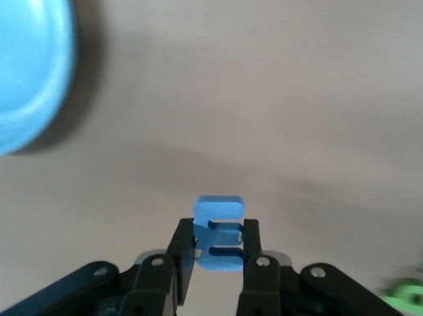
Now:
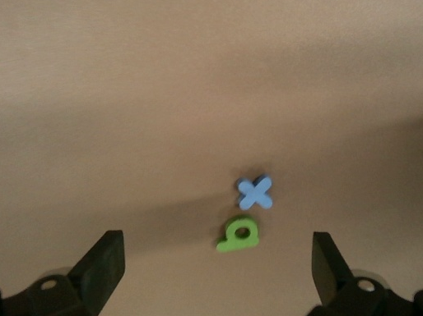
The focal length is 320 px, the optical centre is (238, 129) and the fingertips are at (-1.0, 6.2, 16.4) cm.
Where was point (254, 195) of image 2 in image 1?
out of view
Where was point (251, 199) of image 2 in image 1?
out of view
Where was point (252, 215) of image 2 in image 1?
out of view
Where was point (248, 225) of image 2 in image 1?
out of view
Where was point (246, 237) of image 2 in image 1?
[420, 305]
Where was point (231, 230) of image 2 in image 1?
[408, 291]
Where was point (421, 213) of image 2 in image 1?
out of view
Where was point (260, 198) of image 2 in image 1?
out of view
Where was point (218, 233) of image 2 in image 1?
[385, 284]
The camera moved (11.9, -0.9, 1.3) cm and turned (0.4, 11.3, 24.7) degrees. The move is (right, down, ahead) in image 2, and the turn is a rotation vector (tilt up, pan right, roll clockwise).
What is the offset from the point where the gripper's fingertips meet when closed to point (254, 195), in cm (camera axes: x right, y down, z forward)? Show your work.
Match in image 1: out of view, so can't triangulate
Estimated depth ≈ 23.1 cm
Right of the camera = (x - centre x) * depth / focal length = (254 - 238) * 23.1 / 320 = 1.2 cm
Down from the camera = (y - centre y) * depth / focal length = (195 - 129) * 23.1 / 320 = 4.8 cm
Offset = (right, down, depth) - fingertips = (1.2, 4.8, 23.1) - (-1.0, 6.2, 16.4) = (2.2, -1.4, 6.7) cm
Is that point where the fingertips would close? no
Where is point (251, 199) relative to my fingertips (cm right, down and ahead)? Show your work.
Match in image 1: out of view, so can't triangulate
Estimated depth ≈ 23.2 cm
Right of the camera = (x - centre x) * depth / focal length = (251 - 238) * 23.2 / 320 = 0.9 cm
Down from the camera = (y - centre y) * depth / focal length = (199 - 129) * 23.2 / 320 = 5.1 cm
Offset = (right, down, depth) - fingertips = (0.9, 5.1, 23.2) - (-1.0, 6.2, 16.4) = (1.9, -1.1, 6.8) cm
Is that point where the fingertips would close? no
